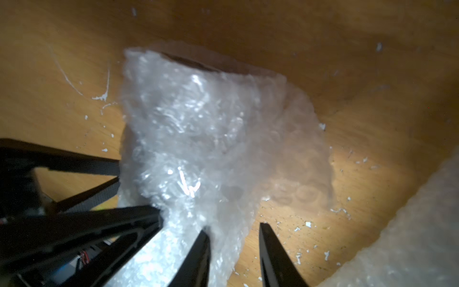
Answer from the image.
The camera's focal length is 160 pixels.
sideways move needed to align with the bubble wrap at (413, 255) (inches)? My estimate is 4 inches to the right.
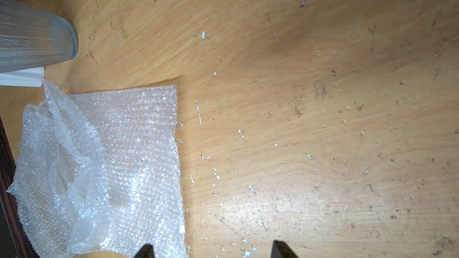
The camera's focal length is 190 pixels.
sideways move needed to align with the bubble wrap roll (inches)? My estimate is 9 inches to the left.
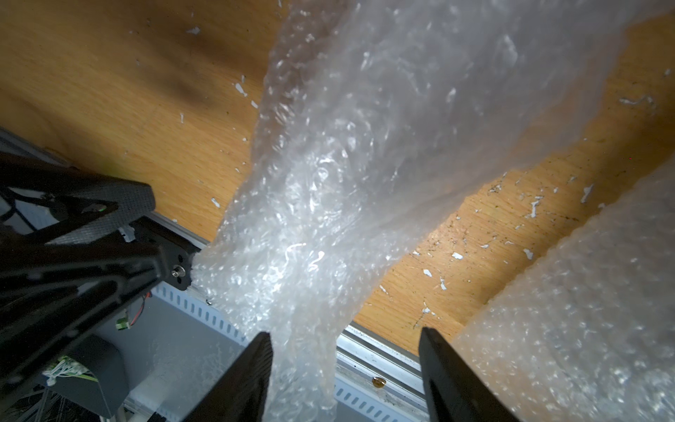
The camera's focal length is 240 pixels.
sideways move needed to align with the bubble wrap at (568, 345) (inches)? My estimate is 5 inches to the right.
